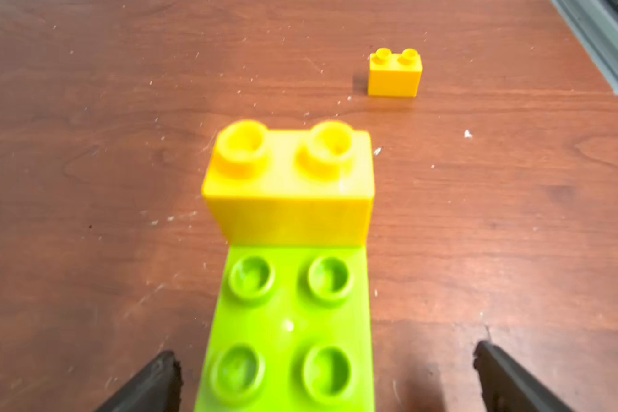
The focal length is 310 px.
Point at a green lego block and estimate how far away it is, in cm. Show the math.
Position in the image: (285, 389)
Endpoints: (208, 347), (371, 347)
Span in the image = 371 - 208 = 163 px
Actual span ≈ 3.8 cm
Depth = focal length * actual span / span in the image = 310 * 3.8 / 163 = 7.2 cm
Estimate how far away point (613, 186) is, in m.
0.159
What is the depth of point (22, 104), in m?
0.196
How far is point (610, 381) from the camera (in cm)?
11.2
